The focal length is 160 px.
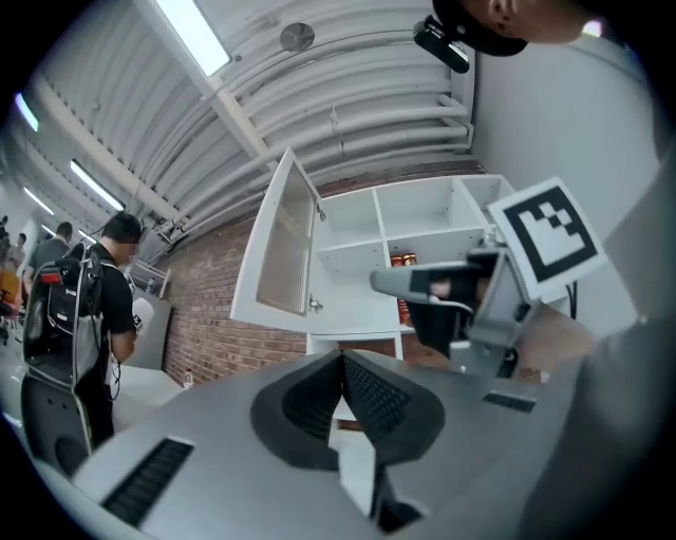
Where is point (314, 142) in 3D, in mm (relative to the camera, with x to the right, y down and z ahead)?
(-193, -968, 1010)

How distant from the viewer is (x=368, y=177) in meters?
1.238

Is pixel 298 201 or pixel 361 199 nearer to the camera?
pixel 298 201

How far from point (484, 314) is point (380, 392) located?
7.2cm

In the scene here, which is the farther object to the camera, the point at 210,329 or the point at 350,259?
the point at 210,329

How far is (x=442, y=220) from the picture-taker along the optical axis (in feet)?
2.579

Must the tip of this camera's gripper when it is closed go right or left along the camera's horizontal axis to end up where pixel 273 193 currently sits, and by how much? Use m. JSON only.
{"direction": "left", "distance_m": 0.200}

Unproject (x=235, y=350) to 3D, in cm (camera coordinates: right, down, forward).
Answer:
(-73.0, 55.9, 92.9)

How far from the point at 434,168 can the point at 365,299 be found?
1.242 m

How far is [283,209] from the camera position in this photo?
45.8 centimetres

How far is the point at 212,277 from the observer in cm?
135.3

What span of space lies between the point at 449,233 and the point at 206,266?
2.135m

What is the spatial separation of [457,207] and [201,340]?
2049 millimetres

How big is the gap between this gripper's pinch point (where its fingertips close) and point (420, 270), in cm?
7.7

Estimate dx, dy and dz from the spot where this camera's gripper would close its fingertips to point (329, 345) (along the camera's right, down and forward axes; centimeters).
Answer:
(-5.1, 24.5, 49.1)

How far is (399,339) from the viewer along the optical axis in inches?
16.53

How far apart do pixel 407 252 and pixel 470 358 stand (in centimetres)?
58.1

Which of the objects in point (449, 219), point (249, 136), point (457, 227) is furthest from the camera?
point (249, 136)

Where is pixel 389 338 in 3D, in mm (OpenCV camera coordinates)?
(144, 197, 435)

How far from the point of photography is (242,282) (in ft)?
0.937

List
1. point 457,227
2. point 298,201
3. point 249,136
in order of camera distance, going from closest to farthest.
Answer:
point 298,201
point 457,227
point 249,136

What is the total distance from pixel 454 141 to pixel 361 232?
1162 mm

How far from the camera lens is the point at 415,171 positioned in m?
1.118

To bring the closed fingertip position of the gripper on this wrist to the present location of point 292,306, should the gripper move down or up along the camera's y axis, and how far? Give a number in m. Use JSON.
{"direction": "down", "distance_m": 0.047}

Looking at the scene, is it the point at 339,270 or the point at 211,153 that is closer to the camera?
the point at 339,270

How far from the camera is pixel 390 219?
88.1 centimetres

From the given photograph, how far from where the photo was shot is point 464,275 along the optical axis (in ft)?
0.367
